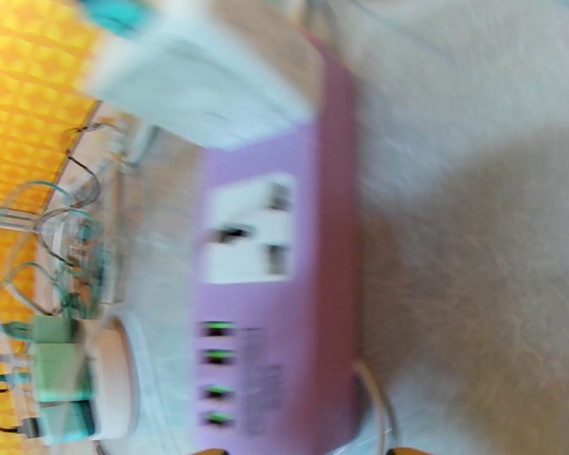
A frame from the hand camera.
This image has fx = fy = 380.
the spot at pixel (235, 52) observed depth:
3.4 inches
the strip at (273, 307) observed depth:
4.2 inches
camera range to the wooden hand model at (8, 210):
Not in view
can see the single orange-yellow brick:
False
